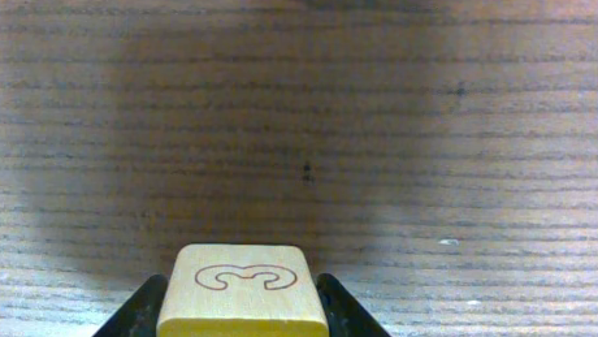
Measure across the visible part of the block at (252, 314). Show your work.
Actual size ≈ 2.8 cm
Edges: (160, 314), (324, 314)
Apparent size = 324 - 160 = 164 px
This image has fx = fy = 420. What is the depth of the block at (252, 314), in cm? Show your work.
Depth = focal length · actual size / apparent size = 420 · 2.8 / 164 = 7.2 cm
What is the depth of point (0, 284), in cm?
10.2
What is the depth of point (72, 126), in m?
0.095
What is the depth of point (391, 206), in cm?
9.9
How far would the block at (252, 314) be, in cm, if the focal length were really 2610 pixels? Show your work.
Depth = focal length · actual size / apparent size = 2610 · 2.8 / 164 = 44.6 cm
